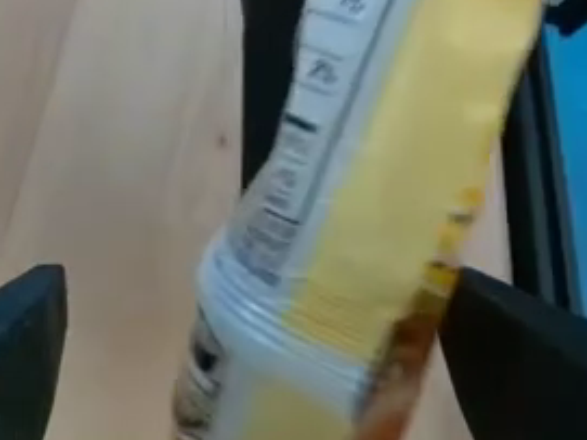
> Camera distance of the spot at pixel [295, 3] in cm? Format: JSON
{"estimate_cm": 13.7}
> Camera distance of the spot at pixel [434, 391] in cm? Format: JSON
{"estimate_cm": 26.0}
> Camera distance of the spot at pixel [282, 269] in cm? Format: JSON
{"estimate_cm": 8.9}
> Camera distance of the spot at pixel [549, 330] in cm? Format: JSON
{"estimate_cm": 8.7}
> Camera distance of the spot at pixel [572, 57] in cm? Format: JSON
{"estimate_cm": 176.3}
